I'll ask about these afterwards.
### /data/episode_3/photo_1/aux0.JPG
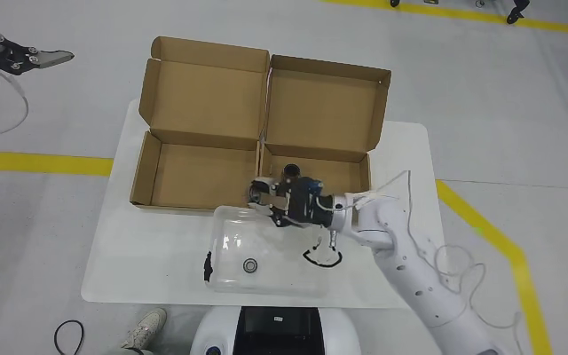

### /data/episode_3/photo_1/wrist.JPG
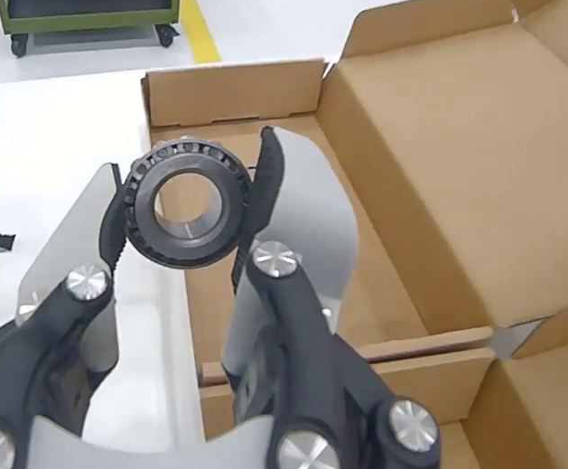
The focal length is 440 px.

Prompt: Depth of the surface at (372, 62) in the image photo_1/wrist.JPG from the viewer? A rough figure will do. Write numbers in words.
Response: Nineteen inches

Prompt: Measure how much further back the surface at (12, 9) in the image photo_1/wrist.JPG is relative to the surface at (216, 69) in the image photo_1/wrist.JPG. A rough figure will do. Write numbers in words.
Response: Thirty-one inches

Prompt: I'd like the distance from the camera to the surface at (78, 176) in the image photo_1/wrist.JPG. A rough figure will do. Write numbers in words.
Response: Sixteen inches

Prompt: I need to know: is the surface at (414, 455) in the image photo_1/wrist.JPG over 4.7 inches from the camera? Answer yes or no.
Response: No

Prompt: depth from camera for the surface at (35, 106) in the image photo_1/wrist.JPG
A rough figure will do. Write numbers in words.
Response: Eighteen inches

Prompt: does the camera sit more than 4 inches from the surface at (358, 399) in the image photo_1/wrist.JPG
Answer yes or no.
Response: No

